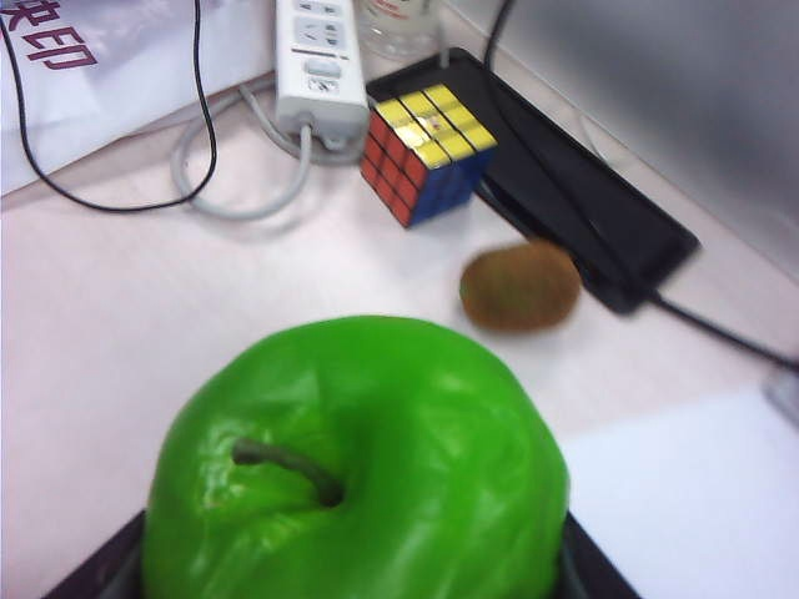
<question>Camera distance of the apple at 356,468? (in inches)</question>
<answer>3.4 inches</answer>
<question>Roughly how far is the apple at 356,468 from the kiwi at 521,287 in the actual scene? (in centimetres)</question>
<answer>23.0 centimetres</answer>
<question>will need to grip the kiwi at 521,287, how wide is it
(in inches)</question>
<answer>2.7 inches</answer>
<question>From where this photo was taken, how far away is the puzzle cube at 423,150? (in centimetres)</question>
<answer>32.8 centimetres</answer>
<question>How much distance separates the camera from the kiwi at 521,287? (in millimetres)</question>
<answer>304 millimetres</answer>
